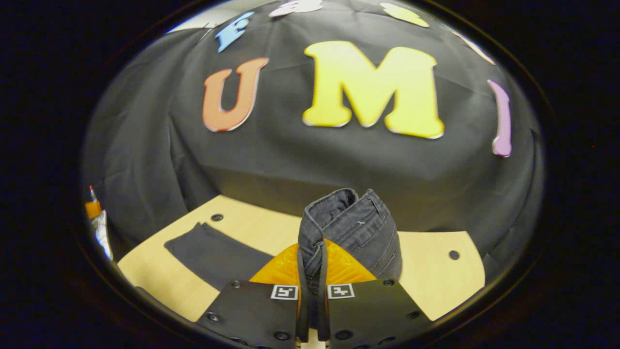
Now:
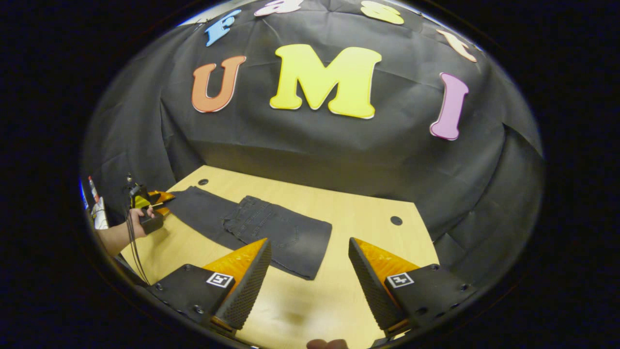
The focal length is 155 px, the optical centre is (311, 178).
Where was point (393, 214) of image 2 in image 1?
[450, 248]
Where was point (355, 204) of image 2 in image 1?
[413, 247]
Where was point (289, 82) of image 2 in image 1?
[330, 89]
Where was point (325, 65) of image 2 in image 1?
[375, 66]
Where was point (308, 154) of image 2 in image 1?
[360, 188]
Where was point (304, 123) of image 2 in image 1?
[353, 146]
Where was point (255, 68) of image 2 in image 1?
[280, 72]
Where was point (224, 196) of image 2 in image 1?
[242, 240]
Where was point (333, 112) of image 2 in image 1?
[391, 130]
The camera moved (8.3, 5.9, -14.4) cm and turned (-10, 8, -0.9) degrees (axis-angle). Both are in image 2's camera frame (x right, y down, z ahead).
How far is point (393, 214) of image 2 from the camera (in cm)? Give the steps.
Same point in image 1: (450, 248)
Lens distortion: too large to triangulate
Estimated depth ≈ 53.1 cm
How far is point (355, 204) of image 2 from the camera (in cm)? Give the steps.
Same point in image 1: (413, 247)
Lens distortion: too large to triangulate
Estimated depth ≈ 57.5 cm
